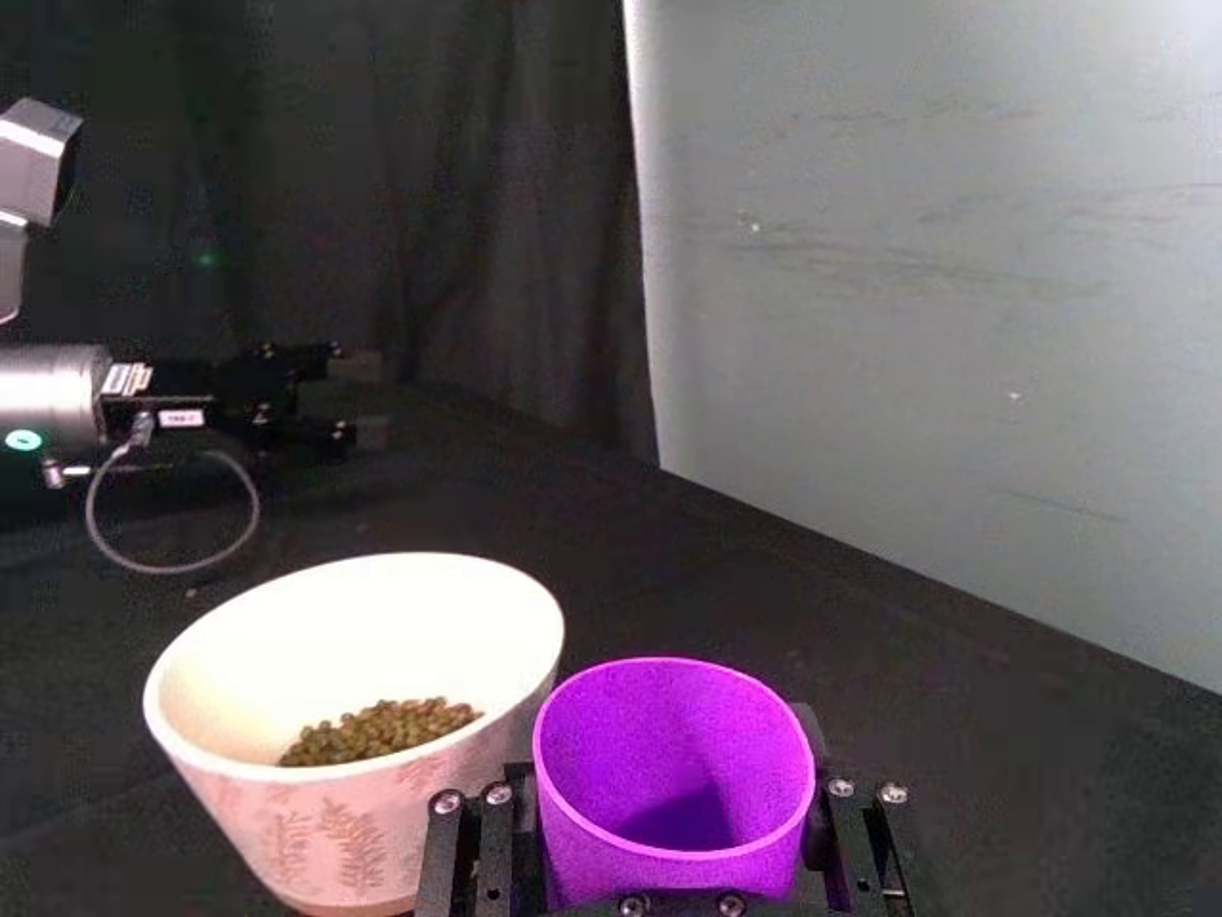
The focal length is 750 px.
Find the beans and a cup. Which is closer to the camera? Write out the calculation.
Beans: pixel (384, 726), depth ≈ 29.8 cm
Cup: pixel (673, 774), depth ≈ 16.2 cm
Compare the depths: 16.2 < 29.8
Closer: cup
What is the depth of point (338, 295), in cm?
88.6
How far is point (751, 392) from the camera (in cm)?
92.1
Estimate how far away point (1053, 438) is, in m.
0.646
